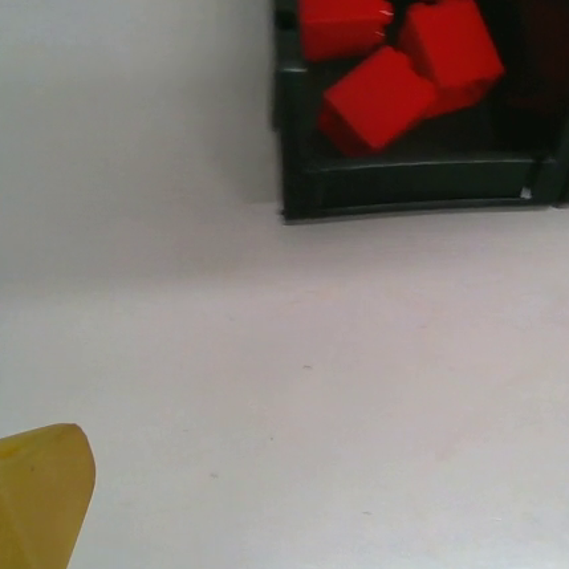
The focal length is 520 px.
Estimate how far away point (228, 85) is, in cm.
24.5
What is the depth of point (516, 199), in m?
0.221
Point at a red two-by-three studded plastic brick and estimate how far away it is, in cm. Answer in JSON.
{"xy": [344, 21], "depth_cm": 22.4}
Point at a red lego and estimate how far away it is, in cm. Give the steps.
Pixel: (382, 98)
Endpoints: (330, 138), (414, 73)
Span in pixels = √((414 - 330)² + (138 - 73)²) = 106 px
Actual span ≈ 4.5 cm
Depth = focal length × actual span / span in pixels = 520 × 4.5 / 106 = 22.1 cm
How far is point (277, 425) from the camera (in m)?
0.222
